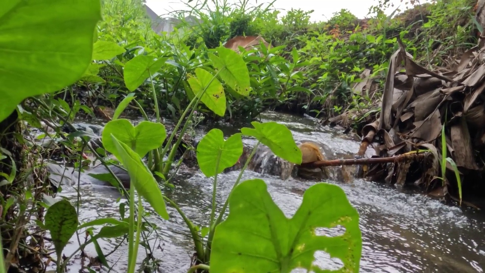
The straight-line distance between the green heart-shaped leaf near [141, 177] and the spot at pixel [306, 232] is 14 inches.
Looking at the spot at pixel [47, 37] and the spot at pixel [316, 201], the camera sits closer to the spot at pixel [47, 37].
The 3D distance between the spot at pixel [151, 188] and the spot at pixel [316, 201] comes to 13 inches.
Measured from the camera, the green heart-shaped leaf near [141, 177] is 32 inches away.
